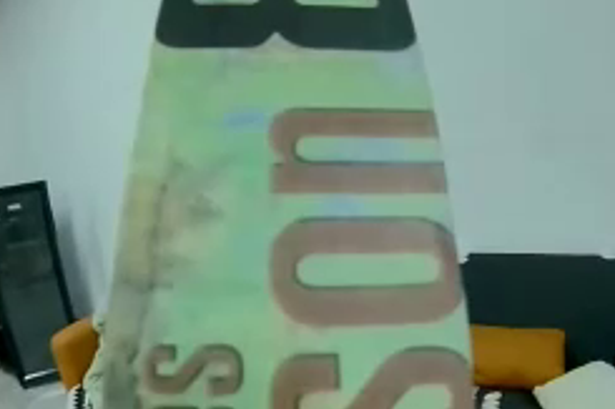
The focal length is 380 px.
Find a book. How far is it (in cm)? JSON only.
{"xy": [299, 242], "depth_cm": 6.6}
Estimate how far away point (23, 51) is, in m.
2.066
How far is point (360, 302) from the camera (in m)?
0.063
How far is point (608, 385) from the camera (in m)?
0.614
